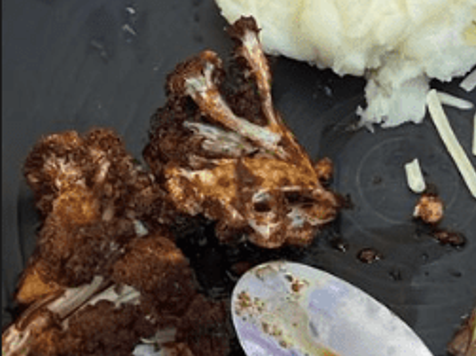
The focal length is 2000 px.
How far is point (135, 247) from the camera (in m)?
0.533
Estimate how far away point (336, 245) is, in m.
0.566
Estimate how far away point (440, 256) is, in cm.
56.5
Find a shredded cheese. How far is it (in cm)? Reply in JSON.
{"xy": [454, 146], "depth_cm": 58.2}
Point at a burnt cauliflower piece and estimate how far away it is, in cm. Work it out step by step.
Position in the image: (238, 152)
Opposite edges: (184, 61), (291, 245)
Apparent size = √((291 − 184)² + (245 − 61)²) = 213 px
Physical size ≈ 5.9 cm
Depth = focal length × physical size ÷ apparent size = 2000 × 5.9 ÷ 213 = 55.4 cm
